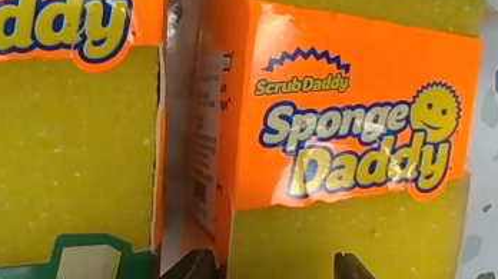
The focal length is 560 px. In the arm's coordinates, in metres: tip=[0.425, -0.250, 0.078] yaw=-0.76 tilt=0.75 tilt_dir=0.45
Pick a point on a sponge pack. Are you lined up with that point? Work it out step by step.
Sponge pack: pixel (341, 50)
Where the gripper would land if lowered vertically: (273, 261)
Gap right in the picture ≈ 0.016 m
Gap up in the picture ≈ 0.055 m
Picture right, in the arm's axes = (cos(yaw), sin(yaw)) = (cos(-0.76), sin(-0.76)) = (0.725, -0.689)
Picture up, in the arm's axes = (-sin(yaw), cos(yaw)) = (0.689, 0.725)
Move = gap right × picture right + gap up × picture up = 0.016 × (0.725, -0.689) + 0.055 × (0.689, 0.725) = (0.049, 0.029) m
New position = tip + move = (0.425, -0.250) + (0.049, 0.029) = (0.474, -0.221) m
Length of the move = √(0.049² + 0.029²) = 0.057 m
Lined up (within 0.02 m)? 0.057 ≥ 0.02, so no
